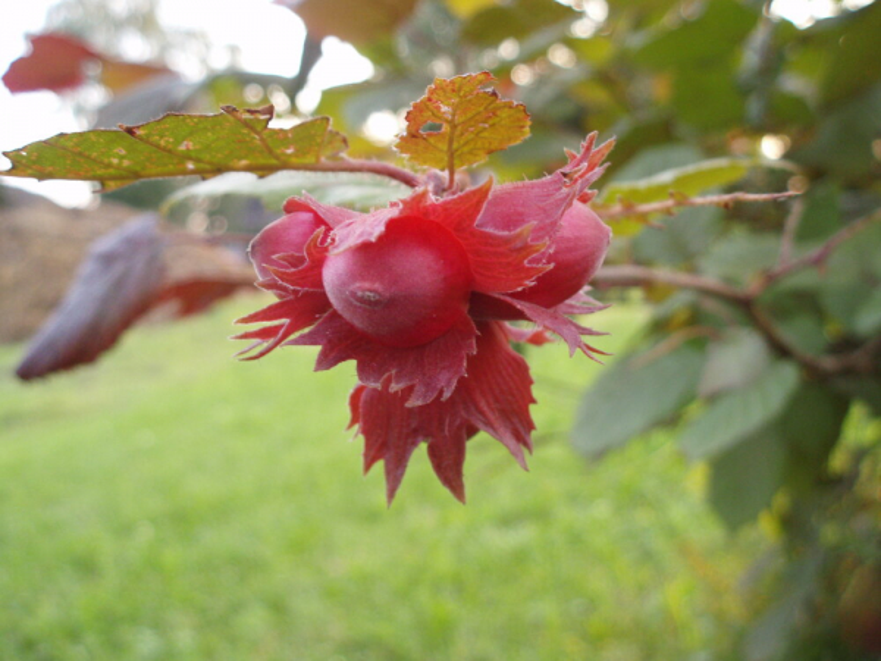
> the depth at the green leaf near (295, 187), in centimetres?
16.5 cm
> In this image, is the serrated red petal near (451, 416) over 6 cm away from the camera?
yes
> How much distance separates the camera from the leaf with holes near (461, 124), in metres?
0.133 m
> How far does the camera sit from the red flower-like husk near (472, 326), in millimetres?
126 mm
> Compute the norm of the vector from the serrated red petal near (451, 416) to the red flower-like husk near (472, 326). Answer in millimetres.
14 mm
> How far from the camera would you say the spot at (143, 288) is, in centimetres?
21.6 cm
